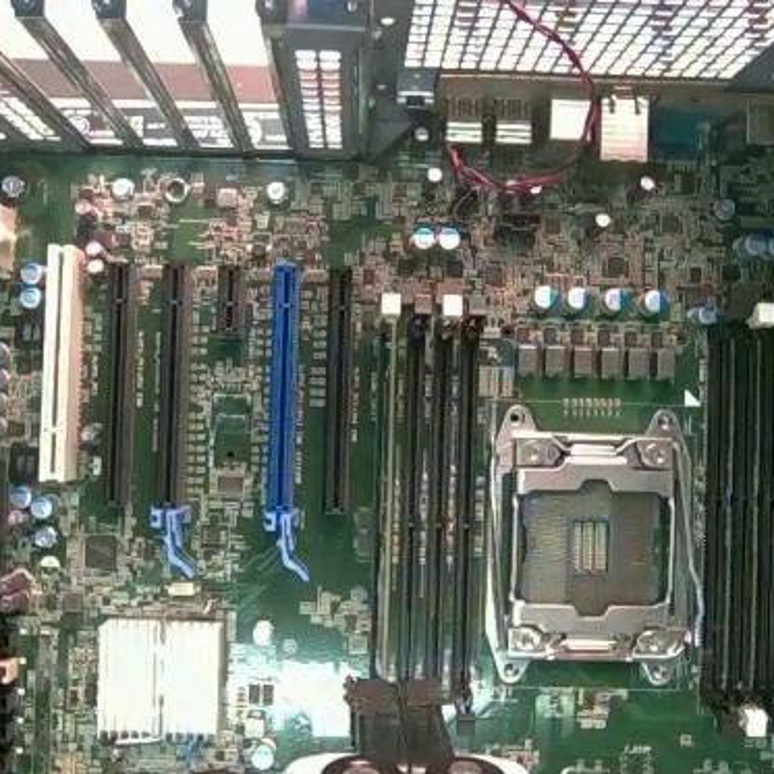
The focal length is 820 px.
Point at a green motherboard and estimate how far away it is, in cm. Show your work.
Pixel: (185, 650)
Endpoints: (10, 475), (705, 479)
Apparent size = √((705 − 10)² + (479 − 475)²) = 695 px
True size ≈ 26.1 cm
Depth = focal length × true size ÷ apparent size = 820 × 26.1 ÷ 695 = 30.8 cm
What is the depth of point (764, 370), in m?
0.308
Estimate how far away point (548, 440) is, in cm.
30.6
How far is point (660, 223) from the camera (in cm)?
31.3
